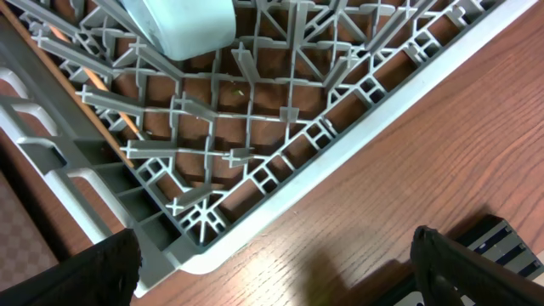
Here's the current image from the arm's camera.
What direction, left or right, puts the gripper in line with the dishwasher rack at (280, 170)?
Right.
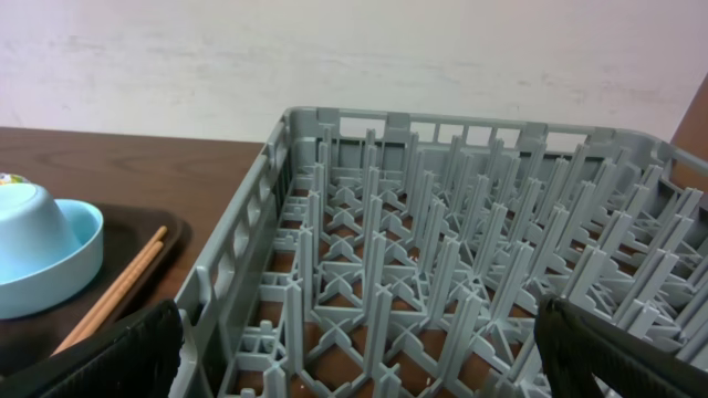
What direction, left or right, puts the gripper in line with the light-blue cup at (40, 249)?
Left.
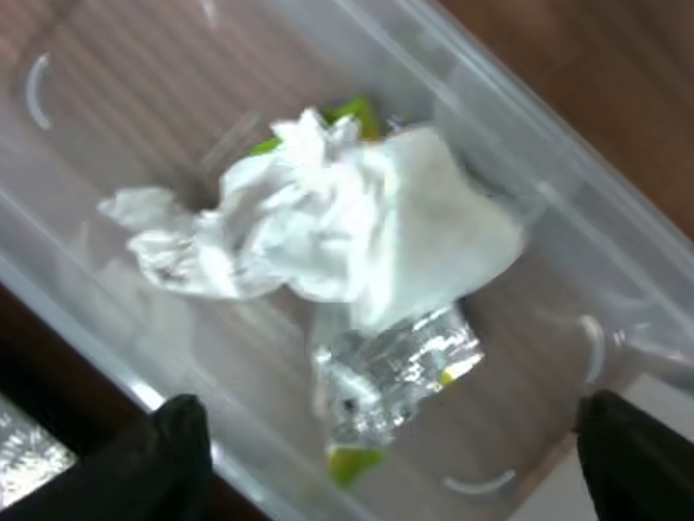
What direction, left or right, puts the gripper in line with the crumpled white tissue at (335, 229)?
Left.
